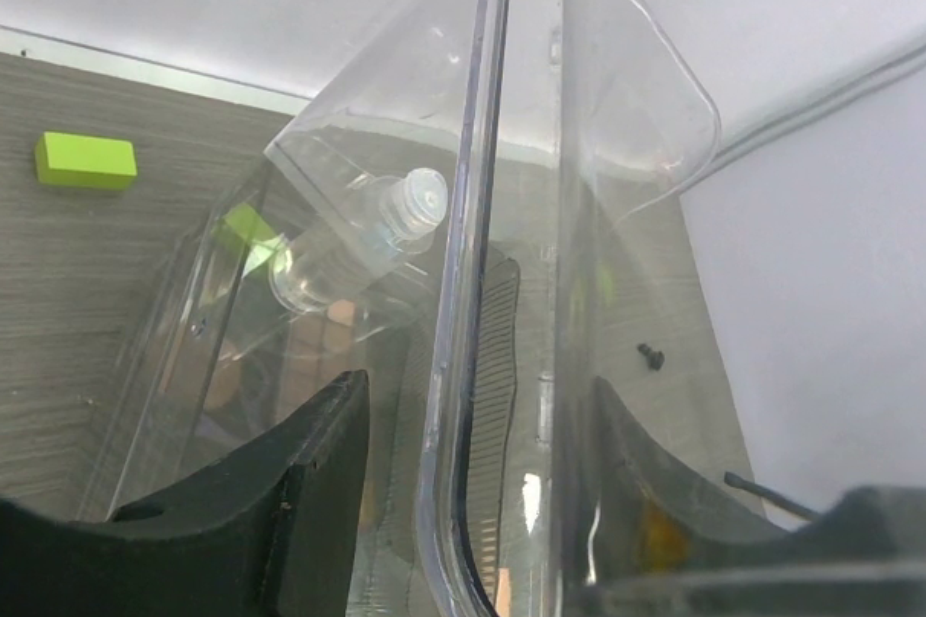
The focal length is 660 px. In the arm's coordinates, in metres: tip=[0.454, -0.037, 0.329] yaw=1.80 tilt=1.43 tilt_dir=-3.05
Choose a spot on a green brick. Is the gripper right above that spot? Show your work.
Green brick: pixel (83, 162)
Going straight down, the gripper lands at: (78, 545)
Error right in the image: about -0.060 m
Error up in the image: about 0.211 m
Image right, in the arm's axes = (cos(yaw), sin(yaw)) = (cos(1.80), sin(1.80)) = (-0.227, 0.974)
Image up, in the arm's axes = (-sin(yaw), cos(yaw)) = (-0.974, -0.227)
Move = error right * image right + error up * image up = -0.060 * (-0.227, 0.974) + 0.211 * (-0.974, -0.227) = (-0.192, -0.106) m
Target = tip + move = (0.454, -0.037) + (-0.192, -0.106) = (0.262, -0.143) m
Length of the move = sqrt((-0.192)^2 + (-0.106)^2) = 0.219 m
Lined up (within 0.02 m)? 0.219 >= 0.02, so no
